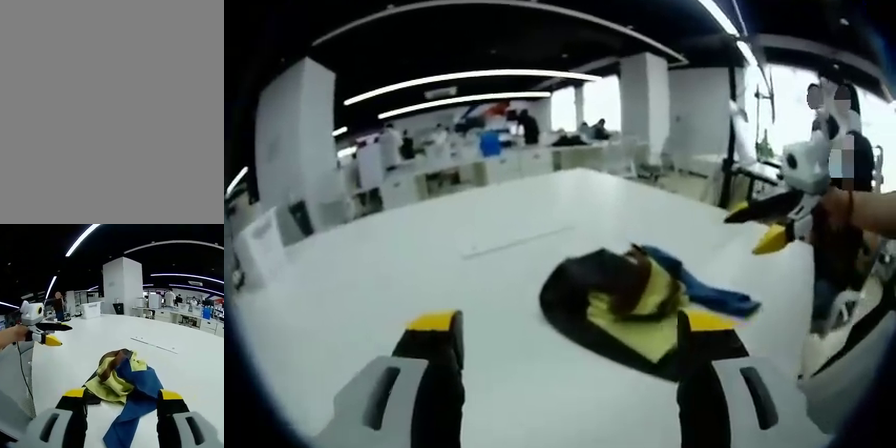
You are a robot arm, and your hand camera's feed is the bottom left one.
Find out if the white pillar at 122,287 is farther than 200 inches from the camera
nope

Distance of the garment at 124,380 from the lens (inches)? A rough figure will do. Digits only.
9

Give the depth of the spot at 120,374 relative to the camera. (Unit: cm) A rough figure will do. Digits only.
22

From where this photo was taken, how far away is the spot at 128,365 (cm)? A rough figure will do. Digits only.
23

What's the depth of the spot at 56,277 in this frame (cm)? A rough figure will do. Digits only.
349

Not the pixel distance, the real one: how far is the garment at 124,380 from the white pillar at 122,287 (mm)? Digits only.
2948

